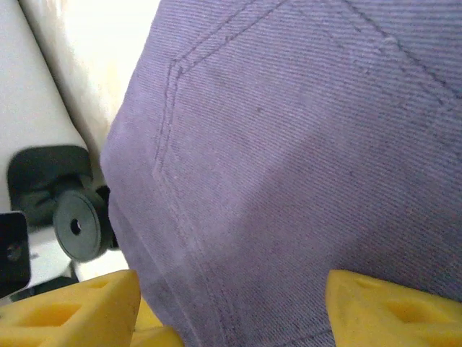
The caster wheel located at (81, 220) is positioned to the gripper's left.
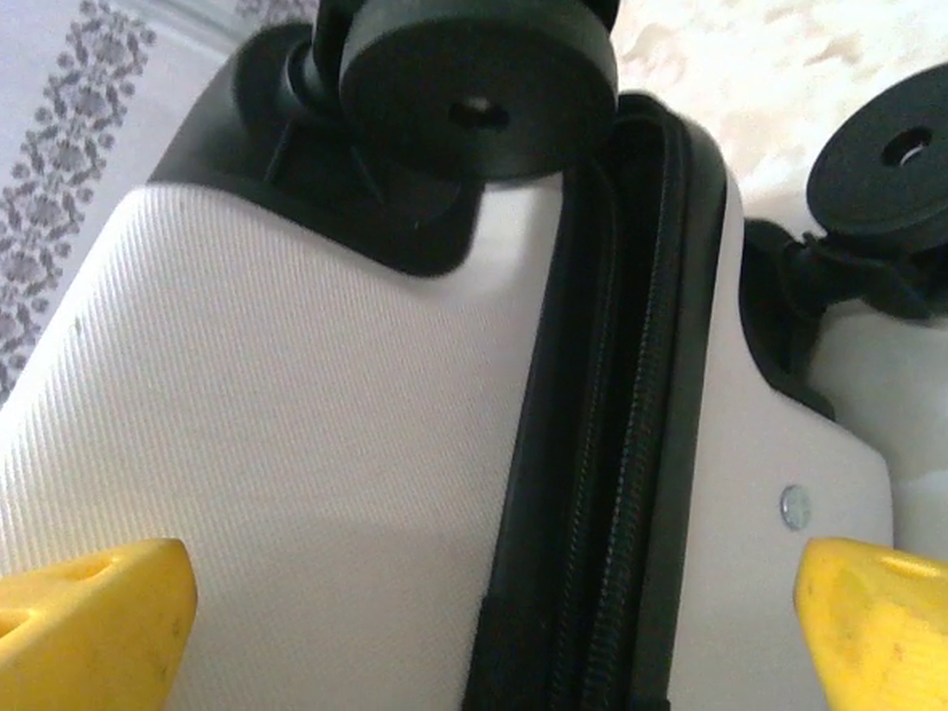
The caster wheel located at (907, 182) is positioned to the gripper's right.
